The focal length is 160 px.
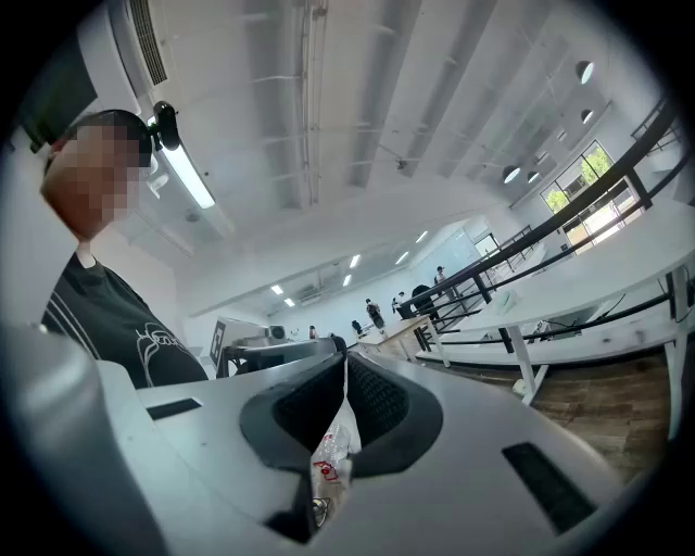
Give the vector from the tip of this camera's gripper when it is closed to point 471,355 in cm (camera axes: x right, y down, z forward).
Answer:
(146.5, 87.5, 143.1)

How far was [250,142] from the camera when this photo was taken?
157.3cm

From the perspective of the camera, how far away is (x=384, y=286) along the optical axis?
6.308m

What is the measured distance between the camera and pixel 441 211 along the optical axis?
3.543 m

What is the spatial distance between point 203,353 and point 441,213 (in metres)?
5.819

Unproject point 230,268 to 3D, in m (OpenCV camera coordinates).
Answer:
(-1.969, -0.133, 2.419)

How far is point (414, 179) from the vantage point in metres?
3.715

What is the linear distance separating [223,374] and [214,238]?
337.3 cm

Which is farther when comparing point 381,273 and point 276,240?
point 381,273

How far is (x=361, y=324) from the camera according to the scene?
6.010m

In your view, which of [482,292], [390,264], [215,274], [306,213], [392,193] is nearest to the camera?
[482,292]

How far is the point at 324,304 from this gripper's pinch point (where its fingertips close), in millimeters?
6110

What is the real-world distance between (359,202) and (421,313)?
7.982 feet

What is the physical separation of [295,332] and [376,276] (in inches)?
146.87

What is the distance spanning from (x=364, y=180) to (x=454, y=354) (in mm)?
3538

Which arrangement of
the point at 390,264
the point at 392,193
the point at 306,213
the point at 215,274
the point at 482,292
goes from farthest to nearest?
the point at 390,264 > the point at 392,193 > the point at 306,213 > the point at 215,274 > the point at 482,292

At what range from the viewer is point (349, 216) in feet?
10.052

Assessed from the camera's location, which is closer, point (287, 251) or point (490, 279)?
point (287, 251)

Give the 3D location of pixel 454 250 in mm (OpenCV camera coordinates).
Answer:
(3972, -980, 5415)

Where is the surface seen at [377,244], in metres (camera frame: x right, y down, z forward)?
(0.556, -0.593, 2.989)

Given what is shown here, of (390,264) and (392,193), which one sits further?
(390,264)

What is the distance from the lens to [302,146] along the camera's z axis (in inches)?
73.39

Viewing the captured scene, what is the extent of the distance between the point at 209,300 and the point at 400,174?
15.791 ft

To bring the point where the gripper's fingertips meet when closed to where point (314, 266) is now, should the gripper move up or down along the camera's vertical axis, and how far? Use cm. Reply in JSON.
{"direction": "up", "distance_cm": 22.0}

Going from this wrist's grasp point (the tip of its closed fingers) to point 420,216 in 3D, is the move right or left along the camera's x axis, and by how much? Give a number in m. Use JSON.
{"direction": "right", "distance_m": 1.647}

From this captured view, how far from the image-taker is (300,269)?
2.625m

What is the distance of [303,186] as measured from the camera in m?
2.482
